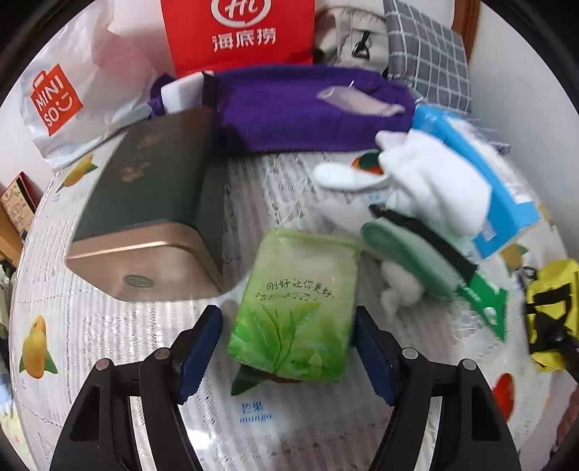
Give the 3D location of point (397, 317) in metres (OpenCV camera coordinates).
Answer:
(0.068, 0.040, 0.120)

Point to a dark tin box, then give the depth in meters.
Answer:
[144,202], 0.081 meters

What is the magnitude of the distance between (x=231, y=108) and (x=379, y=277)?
10.08 inches

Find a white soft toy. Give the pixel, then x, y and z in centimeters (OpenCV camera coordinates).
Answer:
(427, 180), at (8.8, -4.4, 11.3)

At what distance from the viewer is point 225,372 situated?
0.104 metres

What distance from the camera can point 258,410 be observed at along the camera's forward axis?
95mm

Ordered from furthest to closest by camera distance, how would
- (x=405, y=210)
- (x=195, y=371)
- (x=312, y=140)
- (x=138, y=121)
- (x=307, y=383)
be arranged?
(x=138, y=121) → (x=312, y=140) → (x=405, y=210) → (x=307, y=383) → (x=195, y=371)

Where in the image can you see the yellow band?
[550,311]

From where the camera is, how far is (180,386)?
2.38 inches

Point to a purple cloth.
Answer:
(297, 108)

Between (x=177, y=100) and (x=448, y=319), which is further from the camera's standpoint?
(x=177, y=100)

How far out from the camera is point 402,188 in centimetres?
13.5

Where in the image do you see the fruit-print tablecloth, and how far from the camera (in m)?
(108, 326), 0.112 m

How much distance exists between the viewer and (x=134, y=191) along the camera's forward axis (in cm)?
8.5

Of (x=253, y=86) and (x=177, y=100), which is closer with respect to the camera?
(x=177, y=100)

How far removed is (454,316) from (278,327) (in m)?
0.124

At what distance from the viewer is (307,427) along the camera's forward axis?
0.295 ft

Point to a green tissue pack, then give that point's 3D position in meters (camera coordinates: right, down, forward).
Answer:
[297,308], at (0.005, 0.025, 0.097)

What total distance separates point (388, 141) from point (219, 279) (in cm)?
16.1

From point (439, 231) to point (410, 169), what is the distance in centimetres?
4.6

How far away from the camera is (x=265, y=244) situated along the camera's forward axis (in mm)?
115

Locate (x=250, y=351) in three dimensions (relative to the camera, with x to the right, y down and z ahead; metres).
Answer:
(-0.015, 0.043, 0.089)

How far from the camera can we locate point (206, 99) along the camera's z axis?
207 mm
